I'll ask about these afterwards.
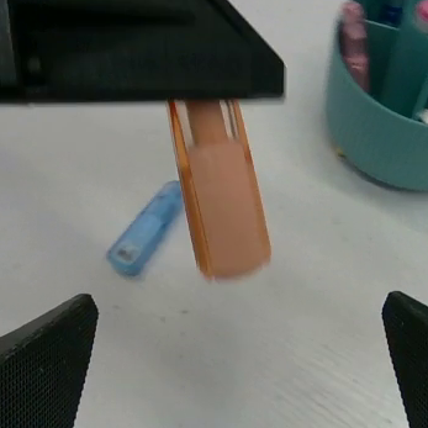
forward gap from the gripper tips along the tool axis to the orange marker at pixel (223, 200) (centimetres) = 3.0
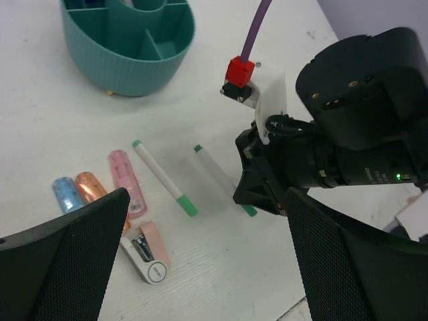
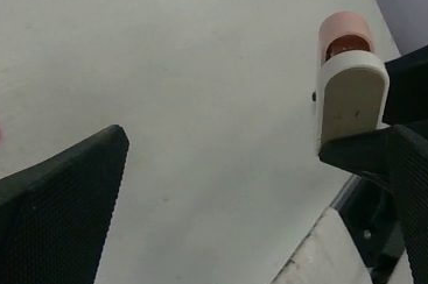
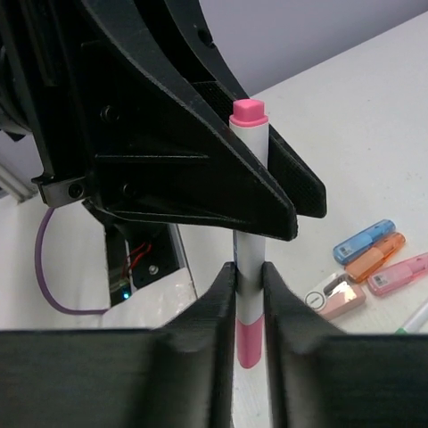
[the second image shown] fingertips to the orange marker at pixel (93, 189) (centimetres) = 19.5
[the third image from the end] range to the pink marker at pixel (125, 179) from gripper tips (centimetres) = 19.2
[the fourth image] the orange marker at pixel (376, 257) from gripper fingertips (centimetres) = 30.6
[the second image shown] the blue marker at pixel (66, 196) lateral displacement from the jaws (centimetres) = left: 15.4
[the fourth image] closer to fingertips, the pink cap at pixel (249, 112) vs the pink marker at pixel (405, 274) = pink cap
